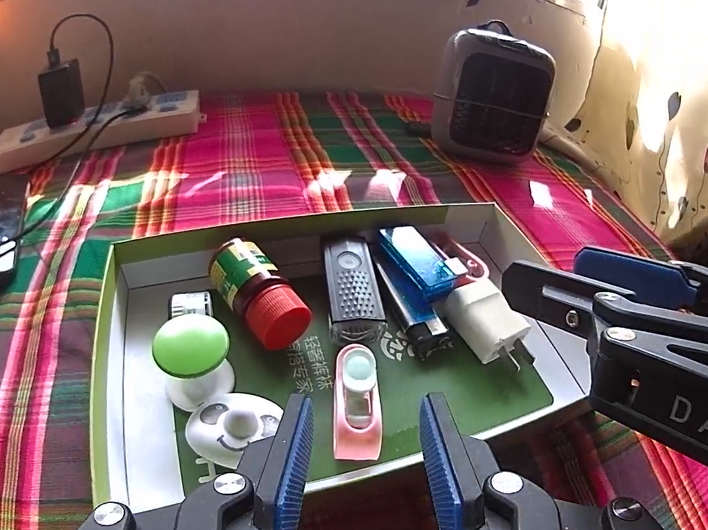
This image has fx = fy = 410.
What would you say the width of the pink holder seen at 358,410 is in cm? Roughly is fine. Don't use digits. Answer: Two centimetres.
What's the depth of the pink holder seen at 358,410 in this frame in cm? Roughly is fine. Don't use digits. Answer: Sixteen centimetres.
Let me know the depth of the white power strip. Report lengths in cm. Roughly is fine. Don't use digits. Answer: Thirty-four centimetres.
